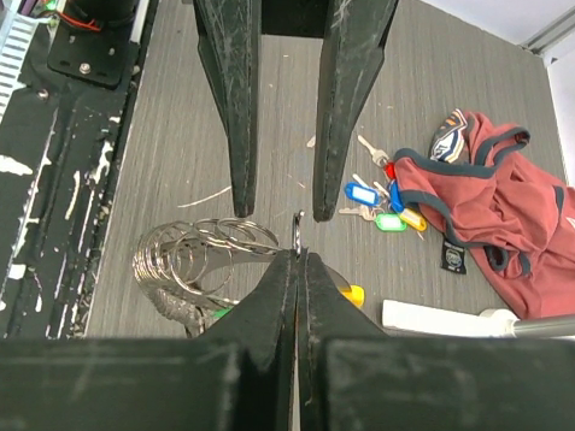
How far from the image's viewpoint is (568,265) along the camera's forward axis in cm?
68.8

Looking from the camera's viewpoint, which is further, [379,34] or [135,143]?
[135,143]

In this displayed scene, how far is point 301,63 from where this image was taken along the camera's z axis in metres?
0.628

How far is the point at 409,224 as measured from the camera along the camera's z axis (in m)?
0.610

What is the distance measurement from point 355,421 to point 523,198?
68.6cm

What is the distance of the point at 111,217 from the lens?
18.25 inches

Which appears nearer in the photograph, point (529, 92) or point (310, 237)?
point (310, 237)

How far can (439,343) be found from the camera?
0.113 ft

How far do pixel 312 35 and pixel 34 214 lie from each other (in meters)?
0.354

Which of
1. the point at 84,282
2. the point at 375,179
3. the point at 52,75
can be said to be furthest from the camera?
the point at 375,179

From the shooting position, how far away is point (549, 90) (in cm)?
86.6

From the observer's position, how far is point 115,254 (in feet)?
1.488

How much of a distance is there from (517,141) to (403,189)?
0.717 feet

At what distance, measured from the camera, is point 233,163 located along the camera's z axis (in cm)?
14.0

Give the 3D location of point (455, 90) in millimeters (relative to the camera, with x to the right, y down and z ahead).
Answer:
(270, -201, 746)

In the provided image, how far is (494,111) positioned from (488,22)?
0.240m

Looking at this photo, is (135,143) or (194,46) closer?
(135,143)

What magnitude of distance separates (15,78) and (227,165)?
0.224m

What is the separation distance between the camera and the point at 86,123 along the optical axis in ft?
1.577

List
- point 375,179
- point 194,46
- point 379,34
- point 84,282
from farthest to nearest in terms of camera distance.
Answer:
point 375,179 → point 194,46 → point 84,282 → point 379,34

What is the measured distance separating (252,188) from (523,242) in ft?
1.875

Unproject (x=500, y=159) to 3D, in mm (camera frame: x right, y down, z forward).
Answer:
(299, -79, 650)

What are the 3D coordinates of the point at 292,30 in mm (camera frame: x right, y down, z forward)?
(2, -71, 179)
